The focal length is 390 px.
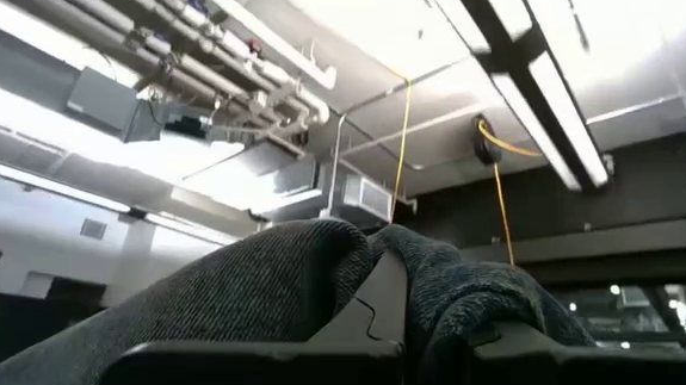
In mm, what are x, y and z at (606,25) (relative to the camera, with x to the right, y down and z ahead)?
(1470, -932, 2084)

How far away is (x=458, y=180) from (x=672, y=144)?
1678 millimetres

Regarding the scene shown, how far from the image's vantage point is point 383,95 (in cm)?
279.5

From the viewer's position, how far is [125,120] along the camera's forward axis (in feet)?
8.662

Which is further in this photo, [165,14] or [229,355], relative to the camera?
[165,14]

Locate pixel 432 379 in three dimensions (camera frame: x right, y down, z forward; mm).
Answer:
(17, 35, 70)

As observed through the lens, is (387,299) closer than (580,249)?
Yes

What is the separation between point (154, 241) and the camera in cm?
420.9

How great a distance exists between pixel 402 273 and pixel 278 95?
8.545 feet

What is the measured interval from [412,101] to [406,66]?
364mm

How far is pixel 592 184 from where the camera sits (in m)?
2.030

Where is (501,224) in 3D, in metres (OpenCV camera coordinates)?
(1.455, 0.295, 3.461)

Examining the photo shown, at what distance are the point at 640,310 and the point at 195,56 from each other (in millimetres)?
3695

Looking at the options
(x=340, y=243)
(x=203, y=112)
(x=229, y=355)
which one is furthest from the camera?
(x=203, y=112)

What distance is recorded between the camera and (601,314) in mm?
3019

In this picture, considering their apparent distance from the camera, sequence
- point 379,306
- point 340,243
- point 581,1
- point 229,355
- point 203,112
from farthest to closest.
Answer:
point 203,112
point 581,1
point 340,243
point 379,306
point 229,355

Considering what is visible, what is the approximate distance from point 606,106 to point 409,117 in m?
1.398

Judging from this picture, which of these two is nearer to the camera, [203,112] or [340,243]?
[340,243]

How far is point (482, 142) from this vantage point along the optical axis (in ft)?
9.714

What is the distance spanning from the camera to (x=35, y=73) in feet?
8.072

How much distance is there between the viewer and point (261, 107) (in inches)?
104.17

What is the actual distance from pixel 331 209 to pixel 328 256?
3.357 metres

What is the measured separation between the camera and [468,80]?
2.560m
